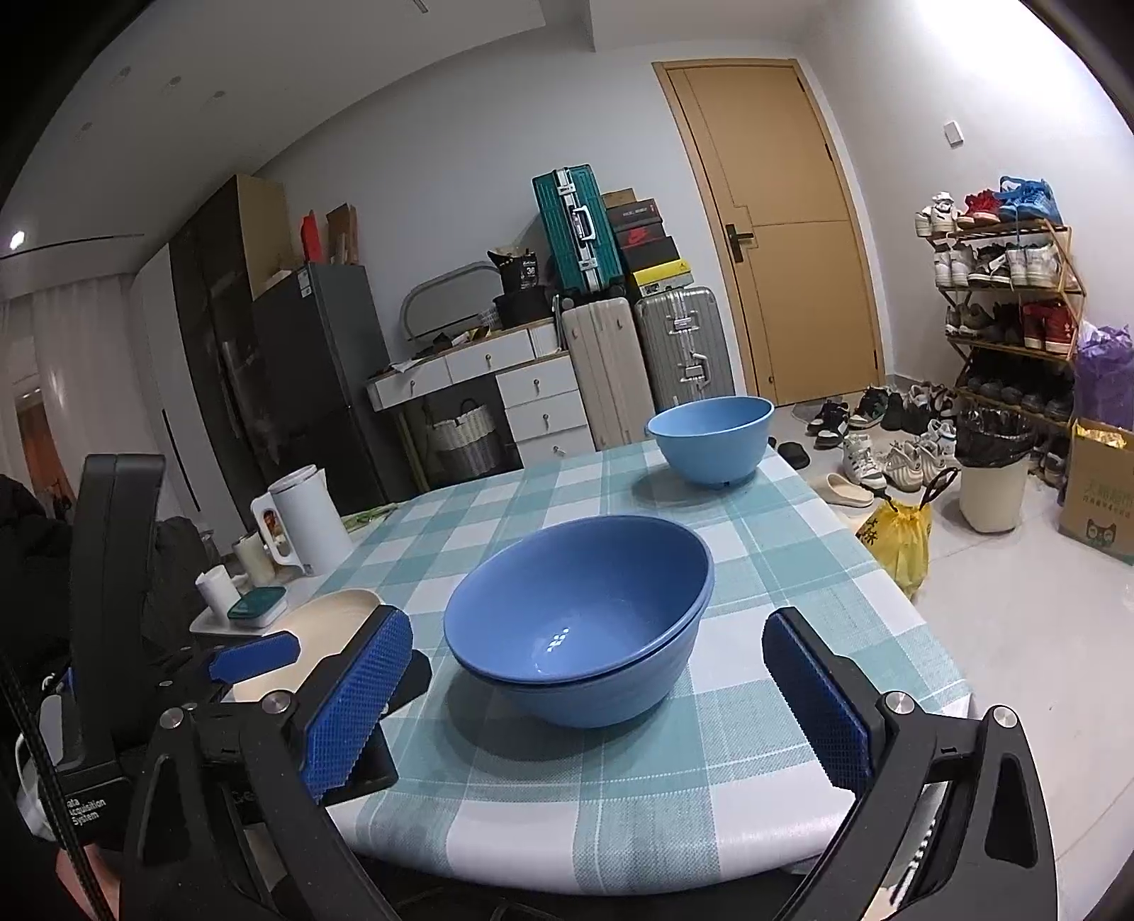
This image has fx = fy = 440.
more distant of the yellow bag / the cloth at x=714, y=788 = yellow bag
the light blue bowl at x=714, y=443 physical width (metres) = 0.130
